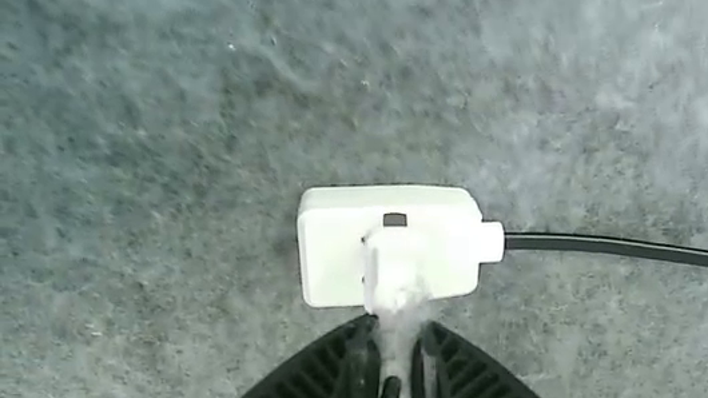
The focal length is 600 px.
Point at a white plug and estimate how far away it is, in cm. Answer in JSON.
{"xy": [381, 246], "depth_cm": 14.4}
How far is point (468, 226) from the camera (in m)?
0.164
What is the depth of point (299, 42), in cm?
15.6
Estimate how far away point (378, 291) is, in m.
0.141
